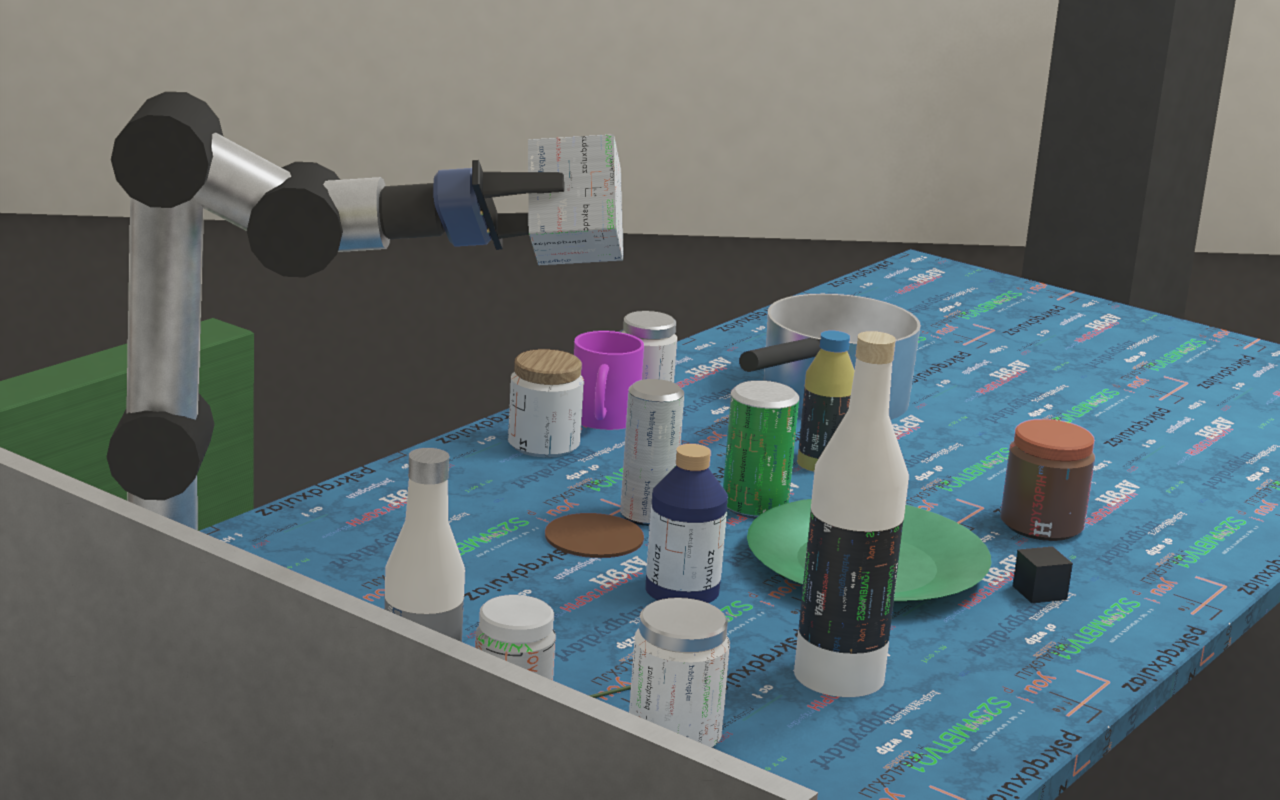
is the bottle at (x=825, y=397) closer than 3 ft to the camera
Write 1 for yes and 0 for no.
0
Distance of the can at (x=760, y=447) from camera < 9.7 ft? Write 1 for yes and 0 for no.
1
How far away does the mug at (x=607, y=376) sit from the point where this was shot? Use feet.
approx. 7.5 ft
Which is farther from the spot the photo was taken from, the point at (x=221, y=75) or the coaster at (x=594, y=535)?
the point at (x=221, y=75)
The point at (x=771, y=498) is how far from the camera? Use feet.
approx. 6.9 ft
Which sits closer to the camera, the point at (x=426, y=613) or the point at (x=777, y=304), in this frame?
the point at (x=426, y=613)
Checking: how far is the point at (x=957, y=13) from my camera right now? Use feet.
approx. 18.4 ft
